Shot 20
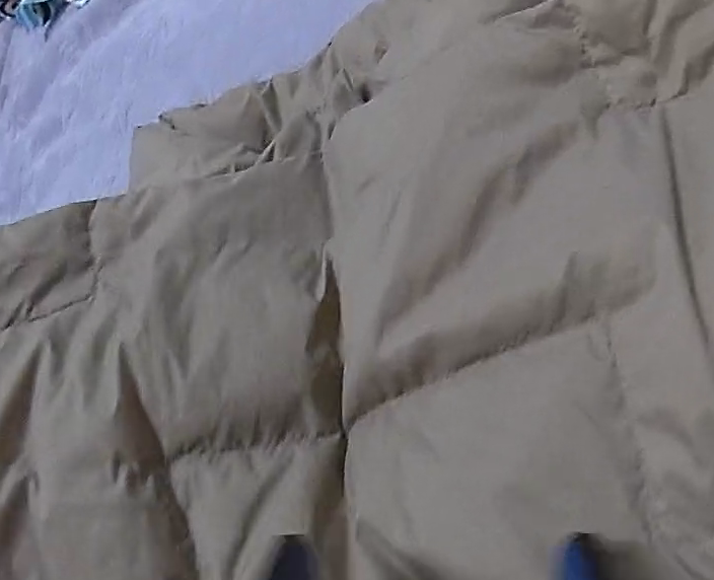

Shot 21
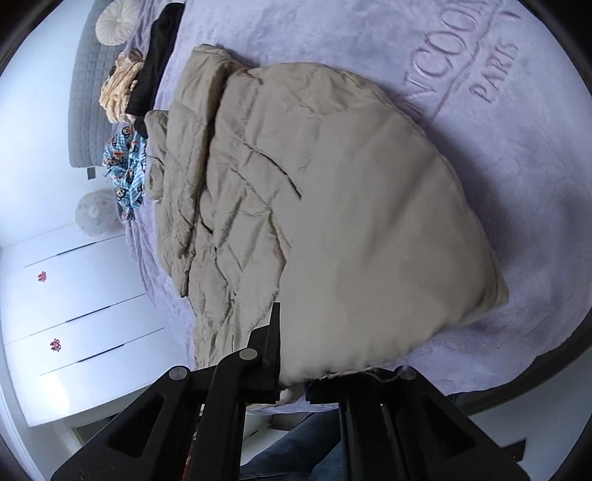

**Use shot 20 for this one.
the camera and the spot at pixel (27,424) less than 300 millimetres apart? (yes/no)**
yes

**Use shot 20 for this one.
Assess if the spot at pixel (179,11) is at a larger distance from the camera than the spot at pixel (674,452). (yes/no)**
yes

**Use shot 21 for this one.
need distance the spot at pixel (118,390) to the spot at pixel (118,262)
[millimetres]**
1243

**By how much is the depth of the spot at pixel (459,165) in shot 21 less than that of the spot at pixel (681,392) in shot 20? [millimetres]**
30

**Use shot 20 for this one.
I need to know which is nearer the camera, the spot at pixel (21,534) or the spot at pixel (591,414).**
spot at pixel (591,414)

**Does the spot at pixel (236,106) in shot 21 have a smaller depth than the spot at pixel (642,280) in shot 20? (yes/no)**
no

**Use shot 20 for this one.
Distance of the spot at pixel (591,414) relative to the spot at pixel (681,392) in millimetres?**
21

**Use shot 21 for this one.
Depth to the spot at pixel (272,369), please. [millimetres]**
74

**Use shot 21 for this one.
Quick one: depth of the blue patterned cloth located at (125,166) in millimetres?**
778

